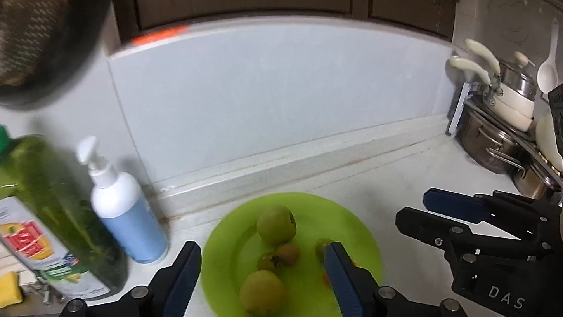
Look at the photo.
Picture this frame reflected across its horizontal center line. On which side of the yellow-green fruit located at (275, 223), left or right, does the green dish-soap bottle located at (72, 263) land? Return JSON.
Answer: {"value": "left"}
In a swap of the green dish-soap bottle located at (72, 263) and the yellow-green fruit located at (275, 223), is the yellow-green fruit located at (275, 223)'s trip across the image toward the left or right? Return JSON.
Answer: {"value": "left"}
If this photo were printed on thin paper, held up to a light and viewed from the back, on which side would the white-blue pump bottle located at (120, 203) be: left or right? Return JSON.
Answer: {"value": "right"}
Compared with the spot now at the image centre, does the white-blue pump bottle located at (120, 203) slip out of the picture later or earlier when the camera turns right? Return JSON.
Answer: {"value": "earlier"}
